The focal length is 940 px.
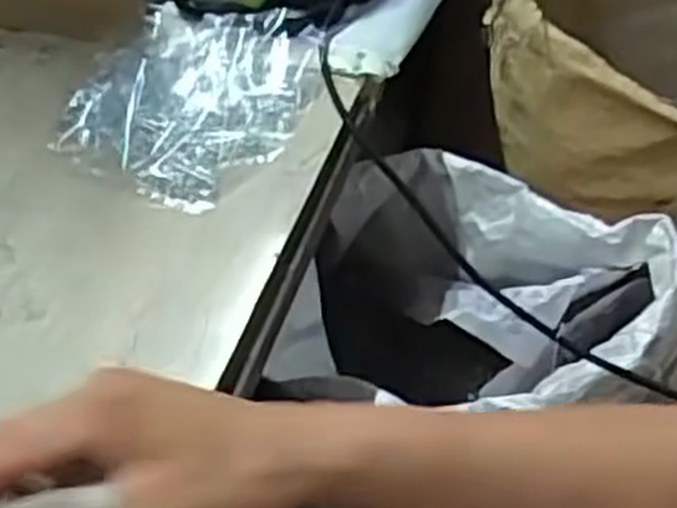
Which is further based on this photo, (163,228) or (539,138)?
(539,138)

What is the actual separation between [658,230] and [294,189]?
0.271 metres

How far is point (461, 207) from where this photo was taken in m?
0.777

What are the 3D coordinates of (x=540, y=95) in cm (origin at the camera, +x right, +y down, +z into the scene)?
(18.3, -14.3, 84.7)

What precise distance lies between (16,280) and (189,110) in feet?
0.536

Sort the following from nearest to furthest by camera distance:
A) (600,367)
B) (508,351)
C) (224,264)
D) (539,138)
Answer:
1. (224,264)
2. (600,367)
3. (508,351)
4. (539,138)

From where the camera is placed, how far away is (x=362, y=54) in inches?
27.57

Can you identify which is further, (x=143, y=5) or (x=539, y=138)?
(x=539, y=138)

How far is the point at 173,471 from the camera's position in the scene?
32.3 centimetres

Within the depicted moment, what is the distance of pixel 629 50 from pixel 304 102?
24.35 inches

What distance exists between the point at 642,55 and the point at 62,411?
97.1cm

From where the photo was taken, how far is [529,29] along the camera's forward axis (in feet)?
2.780

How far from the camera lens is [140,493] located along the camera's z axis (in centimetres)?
31.7

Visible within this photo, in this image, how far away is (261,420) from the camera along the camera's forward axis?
1.149ft

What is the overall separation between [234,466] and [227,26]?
43.6 centimetres

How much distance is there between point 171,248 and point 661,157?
1.675ft

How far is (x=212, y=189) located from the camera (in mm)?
576

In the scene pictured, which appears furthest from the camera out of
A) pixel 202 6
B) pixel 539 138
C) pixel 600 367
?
pixel 539 138

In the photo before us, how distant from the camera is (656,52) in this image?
1.129 meters

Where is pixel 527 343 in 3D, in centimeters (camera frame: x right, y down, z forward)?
(13.7, 6.5, 67.5)

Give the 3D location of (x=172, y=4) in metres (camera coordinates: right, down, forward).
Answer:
(-0.126, -0.189, 0.729)

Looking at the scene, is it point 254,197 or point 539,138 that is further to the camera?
point 539,138

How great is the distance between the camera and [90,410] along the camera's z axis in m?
0.326
